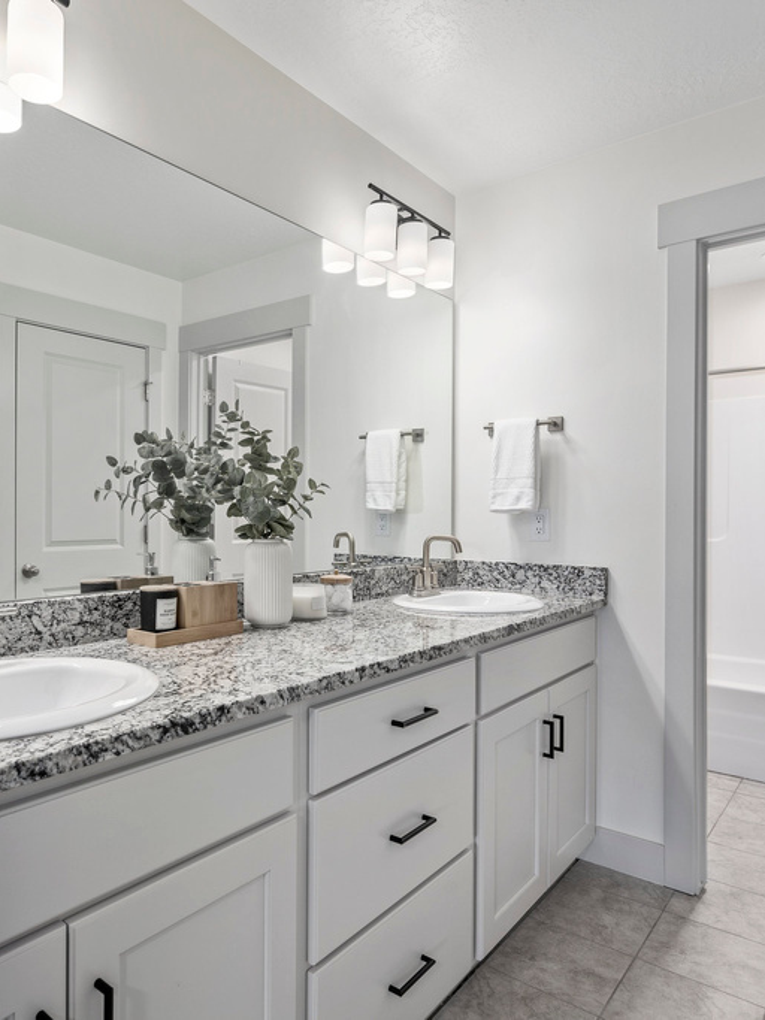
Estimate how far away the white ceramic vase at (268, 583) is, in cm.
172.1
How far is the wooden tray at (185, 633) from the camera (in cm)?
151.2
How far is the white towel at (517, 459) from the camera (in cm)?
246.1
